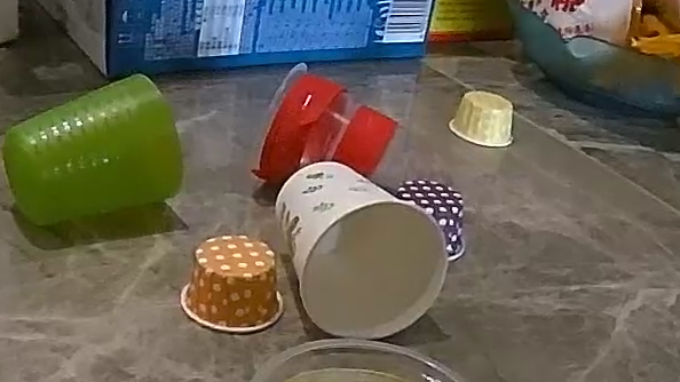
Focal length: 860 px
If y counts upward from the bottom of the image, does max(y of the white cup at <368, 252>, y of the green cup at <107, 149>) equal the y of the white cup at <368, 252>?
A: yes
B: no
B
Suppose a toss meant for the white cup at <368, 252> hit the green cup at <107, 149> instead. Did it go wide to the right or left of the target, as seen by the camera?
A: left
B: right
A
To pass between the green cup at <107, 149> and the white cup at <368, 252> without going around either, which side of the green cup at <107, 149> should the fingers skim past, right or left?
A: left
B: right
B
